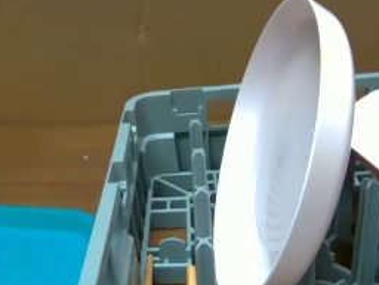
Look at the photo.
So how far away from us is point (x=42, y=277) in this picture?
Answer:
About 37.8 cm.
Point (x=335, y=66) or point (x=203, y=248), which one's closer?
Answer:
Point (x=335, y=66), it seems.
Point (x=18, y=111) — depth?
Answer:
Somewhere near 66.4 cm.
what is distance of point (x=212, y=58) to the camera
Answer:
Looks like 59.6 cm.
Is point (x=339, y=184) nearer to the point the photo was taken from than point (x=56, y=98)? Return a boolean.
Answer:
True
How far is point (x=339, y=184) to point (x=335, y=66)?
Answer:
Approximately 5.2 cm.
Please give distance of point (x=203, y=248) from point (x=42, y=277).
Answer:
17.9 cm or so.
